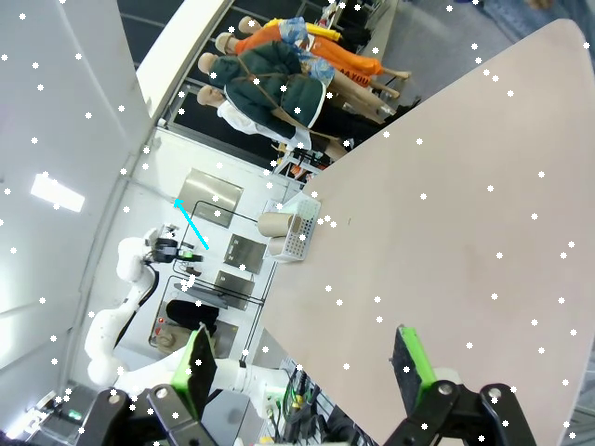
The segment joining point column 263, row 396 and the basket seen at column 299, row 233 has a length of 0.56 meters.
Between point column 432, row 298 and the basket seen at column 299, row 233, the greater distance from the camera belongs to the basket seen at column 299, row 233.
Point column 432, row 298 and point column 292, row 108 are 1.91 meters apart.
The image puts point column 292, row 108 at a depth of 2.08 meters.
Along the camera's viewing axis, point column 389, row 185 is 0.65 meters out.
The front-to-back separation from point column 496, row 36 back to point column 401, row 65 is 1.45 meters.
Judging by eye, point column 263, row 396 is 1.05 meters from the camera.
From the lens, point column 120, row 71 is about 2.40 meters away.
